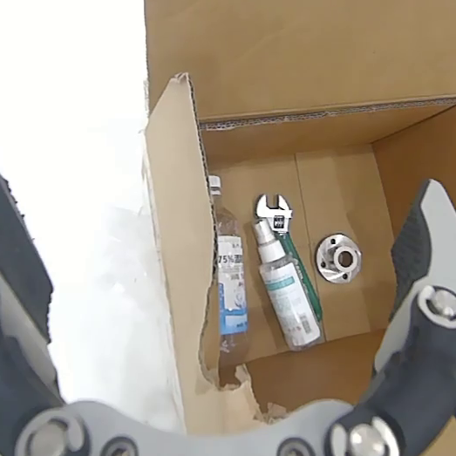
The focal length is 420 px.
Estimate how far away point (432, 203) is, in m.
0.110
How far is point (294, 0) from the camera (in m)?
0.270
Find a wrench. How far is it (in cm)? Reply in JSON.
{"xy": [279, 213], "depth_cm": 48.0}
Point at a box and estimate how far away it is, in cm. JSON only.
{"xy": [325, 85], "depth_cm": 33.1}
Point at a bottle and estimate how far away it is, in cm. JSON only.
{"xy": [279, 270], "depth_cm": 44.4}
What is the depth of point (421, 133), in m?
0.442
